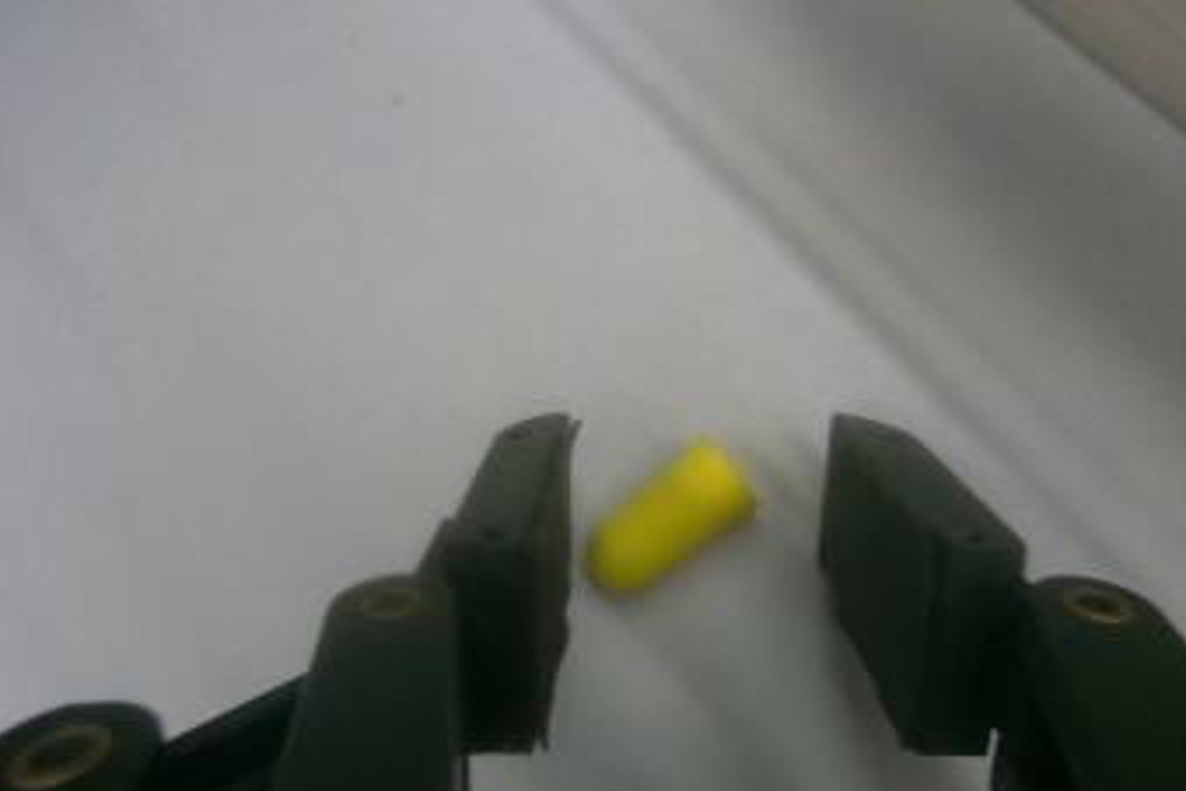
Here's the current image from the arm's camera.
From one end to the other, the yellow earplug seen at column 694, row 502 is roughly 2.4 cm.
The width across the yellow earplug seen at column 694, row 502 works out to 1.1 cm.
